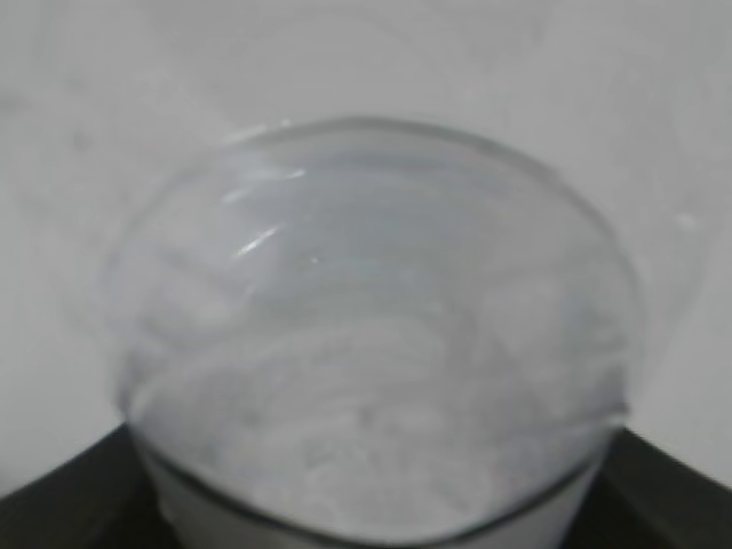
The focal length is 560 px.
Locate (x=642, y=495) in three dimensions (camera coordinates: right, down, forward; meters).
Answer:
(0.033, 0.029, 0.068)

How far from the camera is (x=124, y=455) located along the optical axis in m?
0.079

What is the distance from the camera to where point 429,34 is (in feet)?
0.954

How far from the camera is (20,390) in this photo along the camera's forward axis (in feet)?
0.926

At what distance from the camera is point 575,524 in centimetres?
7.7

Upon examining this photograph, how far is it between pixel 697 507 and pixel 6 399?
0.311 m

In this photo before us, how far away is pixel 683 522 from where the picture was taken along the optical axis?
0.204 ft

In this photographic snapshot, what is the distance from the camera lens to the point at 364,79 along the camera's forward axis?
0.295 metres

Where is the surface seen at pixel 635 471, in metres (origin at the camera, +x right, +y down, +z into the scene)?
(0.035, 0.029, 0.074)

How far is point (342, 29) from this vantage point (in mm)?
293

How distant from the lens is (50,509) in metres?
0.065

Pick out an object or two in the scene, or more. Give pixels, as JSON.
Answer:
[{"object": "clear ribbed bottle", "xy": [378, 344]}]
